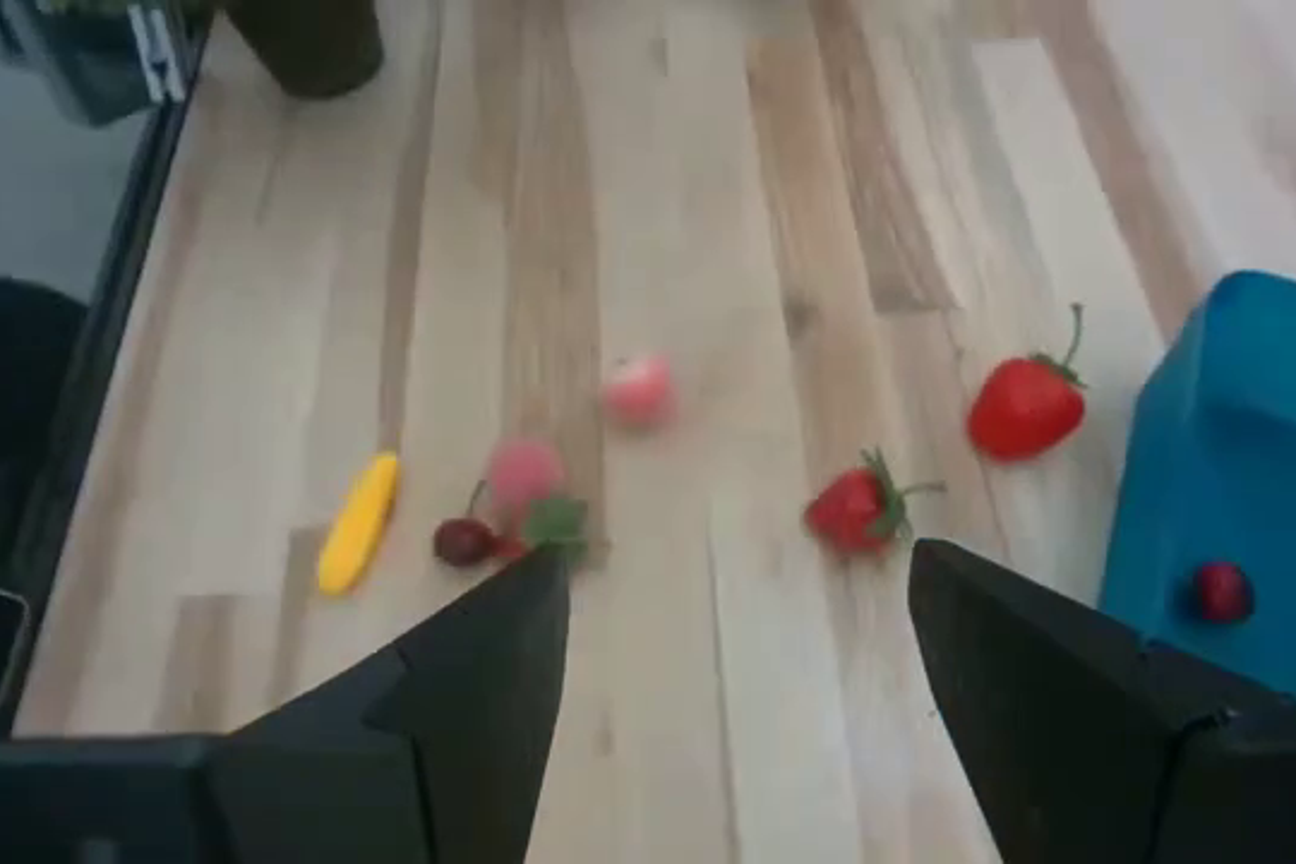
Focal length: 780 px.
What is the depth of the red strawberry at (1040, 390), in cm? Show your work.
Actual size ≈ 3.7 cm
Opposite edges: (1014, 359), (1072, 429)
Apparent size = sqrt((1072 - 1014)^2 + (429 - 359)^2) = 91 px
Distance from the camera = focal length * actual size / apparent size = 780 * 3.7 / 91 = 31.7 cm
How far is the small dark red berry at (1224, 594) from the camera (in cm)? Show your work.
Actual size ≈ 2.3 cm
Opposite edges: (1224, 562), (1224, 622)
Apparent size = 622 - 562 = 60 px
Distance from the camera = focal length * actual size / apparent size = 780 * 2.3 / 60 = 29.9 cm
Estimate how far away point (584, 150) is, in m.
0.421
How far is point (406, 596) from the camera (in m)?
0.316
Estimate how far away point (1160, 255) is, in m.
0.382
